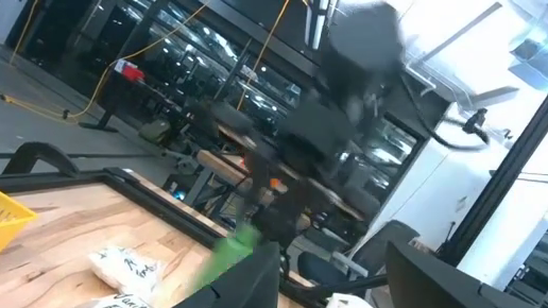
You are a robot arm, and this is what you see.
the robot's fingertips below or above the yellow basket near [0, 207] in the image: Below
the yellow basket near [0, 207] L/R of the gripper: Left
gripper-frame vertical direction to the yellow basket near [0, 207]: Down
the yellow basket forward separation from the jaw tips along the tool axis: 245 millimeters
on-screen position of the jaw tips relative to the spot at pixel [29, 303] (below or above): Above
